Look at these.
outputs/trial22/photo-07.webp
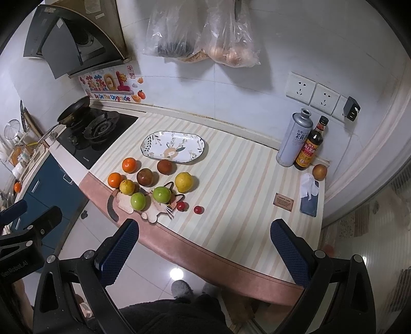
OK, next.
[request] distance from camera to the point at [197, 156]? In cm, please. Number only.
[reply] 60.3
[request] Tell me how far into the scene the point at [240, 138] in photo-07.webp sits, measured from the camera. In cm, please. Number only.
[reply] 66.8
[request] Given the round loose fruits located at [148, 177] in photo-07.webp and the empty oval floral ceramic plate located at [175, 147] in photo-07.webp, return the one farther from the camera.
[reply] empty oval floral ceramic plate
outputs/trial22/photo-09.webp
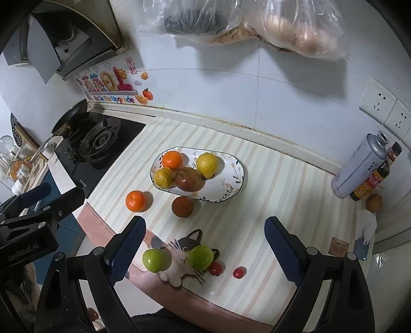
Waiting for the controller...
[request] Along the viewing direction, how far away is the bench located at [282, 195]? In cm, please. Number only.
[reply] 39.6
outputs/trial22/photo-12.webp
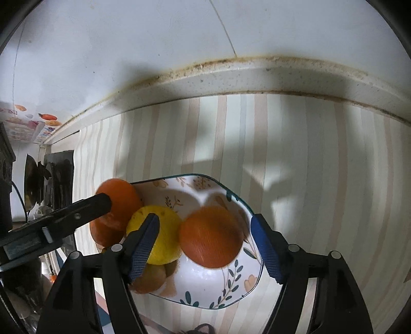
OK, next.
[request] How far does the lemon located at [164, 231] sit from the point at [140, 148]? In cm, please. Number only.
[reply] 13.6
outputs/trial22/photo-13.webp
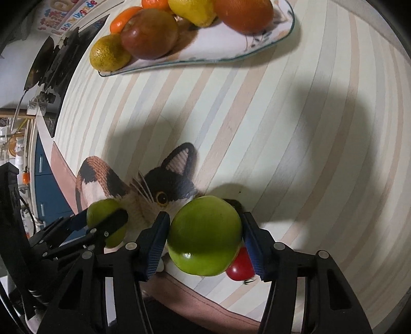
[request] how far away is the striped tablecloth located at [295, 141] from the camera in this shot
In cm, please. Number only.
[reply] 11.3
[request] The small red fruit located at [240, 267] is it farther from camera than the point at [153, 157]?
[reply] no
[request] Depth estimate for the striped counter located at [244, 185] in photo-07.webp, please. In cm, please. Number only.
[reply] 54.3
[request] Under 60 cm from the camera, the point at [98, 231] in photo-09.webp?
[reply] yes
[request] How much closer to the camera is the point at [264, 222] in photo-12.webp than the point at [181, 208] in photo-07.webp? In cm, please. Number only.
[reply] 38.8
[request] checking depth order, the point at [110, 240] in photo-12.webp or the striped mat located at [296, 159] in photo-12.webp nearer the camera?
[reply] striped mat located at [296, 159] in photo-12.webp
